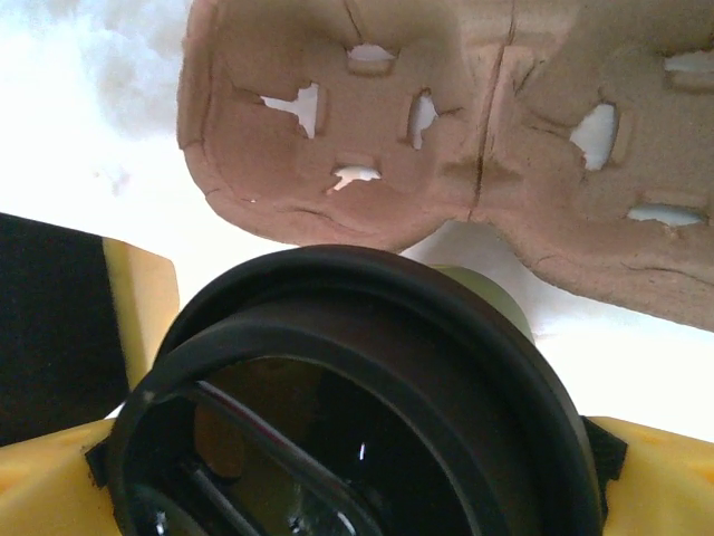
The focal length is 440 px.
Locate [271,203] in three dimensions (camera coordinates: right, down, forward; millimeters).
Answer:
(-30, -24, 156)

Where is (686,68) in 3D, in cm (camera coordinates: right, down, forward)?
(10.3, -6.4, 13.5)

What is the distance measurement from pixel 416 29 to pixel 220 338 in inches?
5.22

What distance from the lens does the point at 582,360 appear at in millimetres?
159

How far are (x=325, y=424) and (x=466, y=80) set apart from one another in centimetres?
11.1

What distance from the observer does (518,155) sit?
0.434 ft

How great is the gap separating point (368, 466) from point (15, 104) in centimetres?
32.3

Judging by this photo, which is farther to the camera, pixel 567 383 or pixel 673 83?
pixel 567 383

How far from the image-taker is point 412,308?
2.83 inches

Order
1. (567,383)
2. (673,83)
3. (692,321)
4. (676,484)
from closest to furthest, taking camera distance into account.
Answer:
1. (676,484)
2. (692,321)
3. (673,83)
4. (567,383)

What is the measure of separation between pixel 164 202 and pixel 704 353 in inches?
9.52

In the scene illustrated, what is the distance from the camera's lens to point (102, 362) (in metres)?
0.091

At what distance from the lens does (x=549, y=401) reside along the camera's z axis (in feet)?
0.218

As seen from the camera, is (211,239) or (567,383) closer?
(567,383)

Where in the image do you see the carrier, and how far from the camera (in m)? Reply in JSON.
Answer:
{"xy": [446, 134], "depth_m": 0.145}

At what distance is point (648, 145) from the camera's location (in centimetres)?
14.2

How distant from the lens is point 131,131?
9.23 inches

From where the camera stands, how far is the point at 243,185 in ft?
0.544
